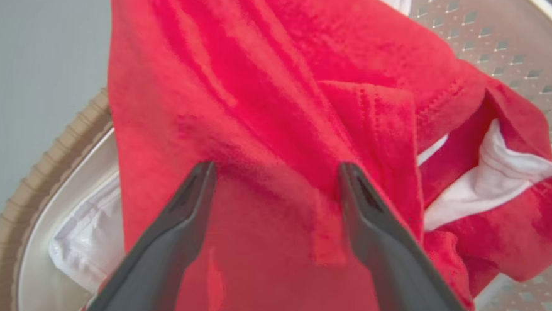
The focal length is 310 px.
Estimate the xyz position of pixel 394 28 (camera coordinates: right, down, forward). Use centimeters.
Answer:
(4.4, -4.8, 11.6)

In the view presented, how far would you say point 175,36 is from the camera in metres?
0.102

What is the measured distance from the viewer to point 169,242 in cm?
7.5

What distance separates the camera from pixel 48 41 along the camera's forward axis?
10.83 inches

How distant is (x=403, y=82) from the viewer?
119 millimetres

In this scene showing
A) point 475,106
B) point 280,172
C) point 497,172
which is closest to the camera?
point 280,172

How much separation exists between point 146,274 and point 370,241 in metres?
0.055

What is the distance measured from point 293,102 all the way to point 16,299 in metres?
0.125

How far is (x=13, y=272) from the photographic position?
10.9 centimetres

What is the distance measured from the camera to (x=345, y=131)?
115 millimetres

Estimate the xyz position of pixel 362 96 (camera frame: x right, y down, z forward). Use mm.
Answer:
(31, -22, 112)

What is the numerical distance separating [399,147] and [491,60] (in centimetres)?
13.5

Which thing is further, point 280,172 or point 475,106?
point 475,106

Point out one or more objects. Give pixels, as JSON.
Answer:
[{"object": "red clothing", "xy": [255, 63]}]

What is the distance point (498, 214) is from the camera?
0.489ft

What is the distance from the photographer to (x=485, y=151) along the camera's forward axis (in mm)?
153

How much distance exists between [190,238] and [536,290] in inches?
8.15

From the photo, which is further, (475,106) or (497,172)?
(497,172)
